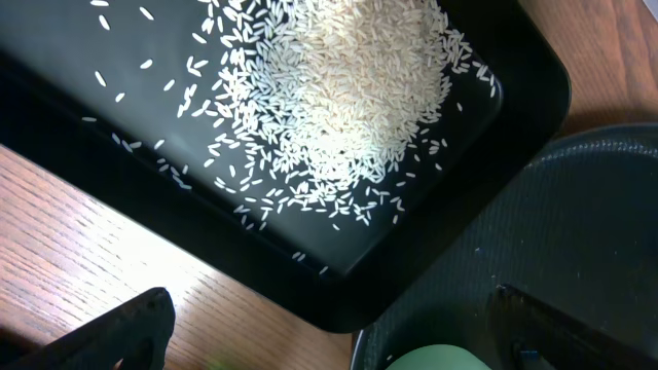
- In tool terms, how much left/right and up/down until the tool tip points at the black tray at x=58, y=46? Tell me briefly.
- 5 inches to the left and 2 inches up.
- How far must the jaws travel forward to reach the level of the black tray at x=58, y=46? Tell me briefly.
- 4 inches along the approach axis.
